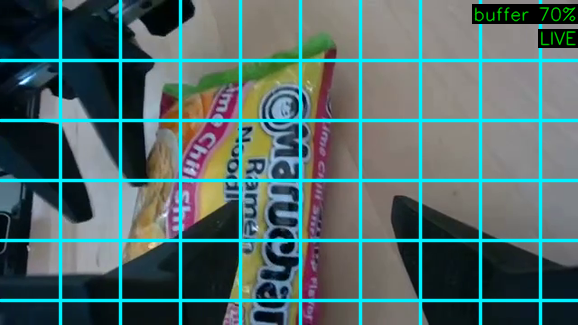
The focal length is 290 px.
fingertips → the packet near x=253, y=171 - 0.030 m
